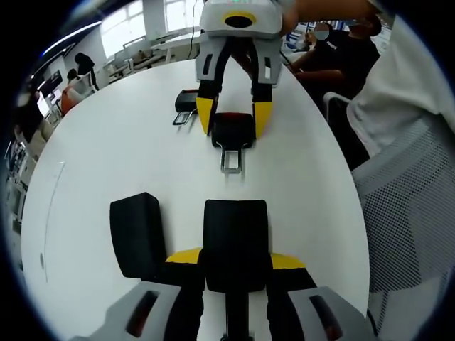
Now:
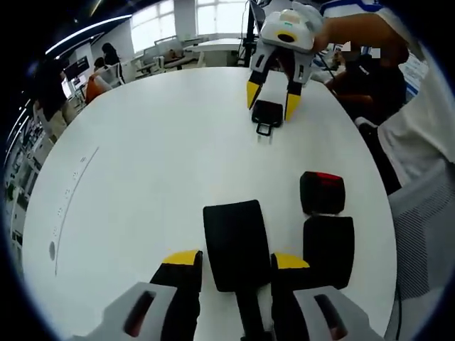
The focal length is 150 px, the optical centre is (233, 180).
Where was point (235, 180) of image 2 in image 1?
[150, 170]
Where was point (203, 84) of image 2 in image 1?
[150, 83]
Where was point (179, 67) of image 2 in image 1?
[149, 67]
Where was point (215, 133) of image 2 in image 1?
[144, 128]
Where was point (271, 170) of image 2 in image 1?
[185, 155]
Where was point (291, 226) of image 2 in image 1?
[199, 212]
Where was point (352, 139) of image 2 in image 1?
[301, 109]
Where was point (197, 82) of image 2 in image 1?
[146, 81]
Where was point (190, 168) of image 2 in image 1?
[119, 165]
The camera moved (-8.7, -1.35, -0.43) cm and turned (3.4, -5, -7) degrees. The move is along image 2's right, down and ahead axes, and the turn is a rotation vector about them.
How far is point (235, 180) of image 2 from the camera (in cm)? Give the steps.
Match in image 1: (150, 170)
Lens distortion: too large to triangulate
Estimated depth ≈ 17.6 cm
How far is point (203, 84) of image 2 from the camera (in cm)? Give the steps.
Match in image 1: (150, 83)
Lens distortion: too large to triangulate
Estimated depth ≈ 33.7 cm
